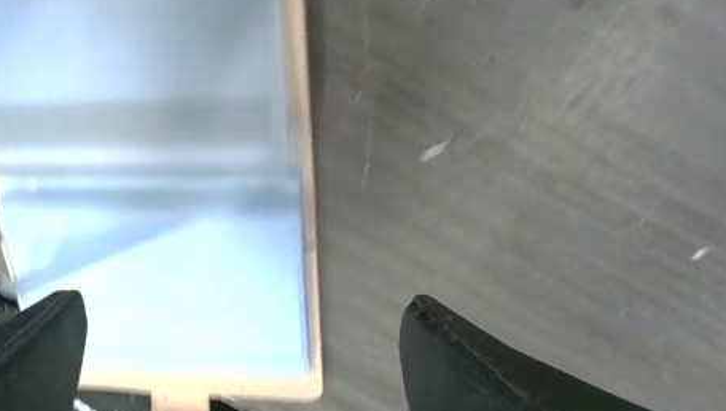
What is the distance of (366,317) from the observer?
0.219 meters

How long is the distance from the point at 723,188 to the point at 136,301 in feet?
0.573

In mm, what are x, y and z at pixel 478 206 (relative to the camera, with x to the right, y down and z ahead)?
(31, 0, 202)

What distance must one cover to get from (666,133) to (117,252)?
0.161 m

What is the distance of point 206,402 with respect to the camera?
0.236 m

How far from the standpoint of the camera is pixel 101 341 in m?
0.228

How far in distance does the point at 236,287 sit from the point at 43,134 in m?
0.076

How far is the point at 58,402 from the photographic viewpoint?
0.398ft

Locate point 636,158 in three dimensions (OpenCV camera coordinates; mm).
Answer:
(70, -12, 194)

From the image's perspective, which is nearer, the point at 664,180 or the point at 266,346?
the point at 664,180

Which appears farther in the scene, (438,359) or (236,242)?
(236,242)

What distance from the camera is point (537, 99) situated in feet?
0.619

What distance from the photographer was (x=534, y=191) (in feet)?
0.654

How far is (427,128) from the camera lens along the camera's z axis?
19.3 centimetres

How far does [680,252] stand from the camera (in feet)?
0.674

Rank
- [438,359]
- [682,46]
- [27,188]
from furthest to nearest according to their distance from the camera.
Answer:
[27,188]
[682,46]
[438,359]

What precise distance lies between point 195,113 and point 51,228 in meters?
0.065

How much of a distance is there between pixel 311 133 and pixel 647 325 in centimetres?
11.4

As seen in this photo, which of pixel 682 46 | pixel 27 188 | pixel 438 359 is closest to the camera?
pixel 438 359

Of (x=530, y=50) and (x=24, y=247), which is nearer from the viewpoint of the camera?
(x=530, y=50)

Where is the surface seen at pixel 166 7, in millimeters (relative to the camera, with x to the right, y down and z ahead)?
(-53, -53, 180)

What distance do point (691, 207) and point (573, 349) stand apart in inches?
2.11

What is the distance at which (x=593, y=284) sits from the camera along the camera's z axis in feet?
0.692
